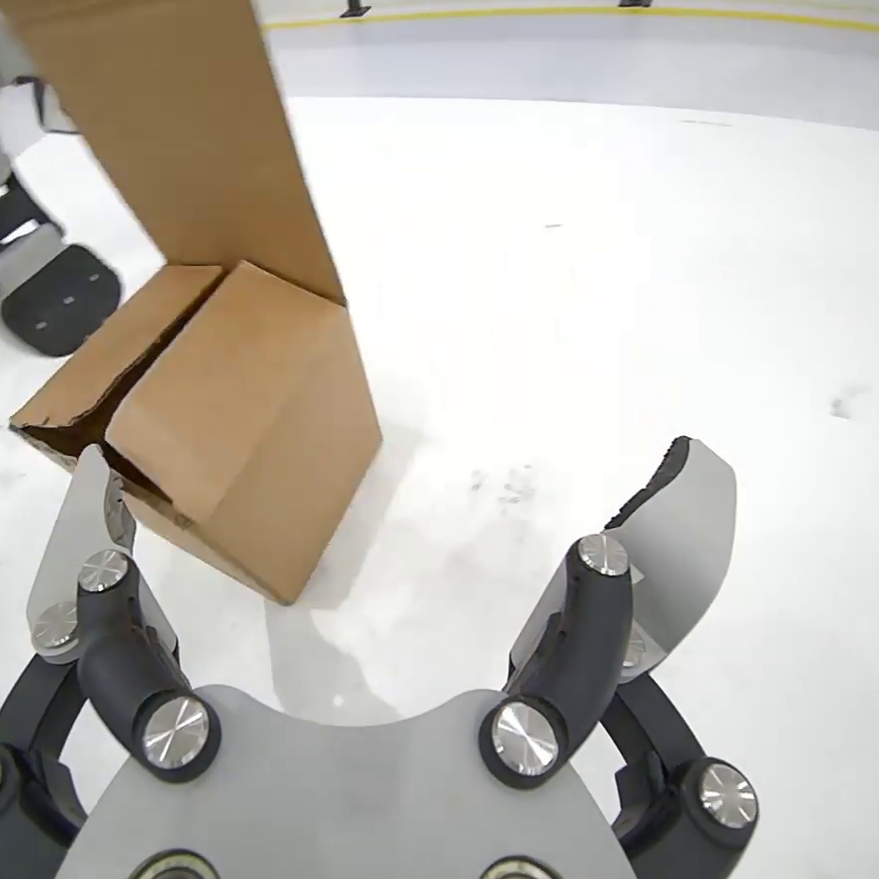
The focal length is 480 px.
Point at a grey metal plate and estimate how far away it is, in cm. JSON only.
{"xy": [346, 836], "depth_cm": 5.0}
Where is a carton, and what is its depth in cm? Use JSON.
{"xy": [223, 391], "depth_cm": 12.9}
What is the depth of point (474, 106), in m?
0.36
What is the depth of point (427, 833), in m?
0.05
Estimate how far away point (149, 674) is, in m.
0.07
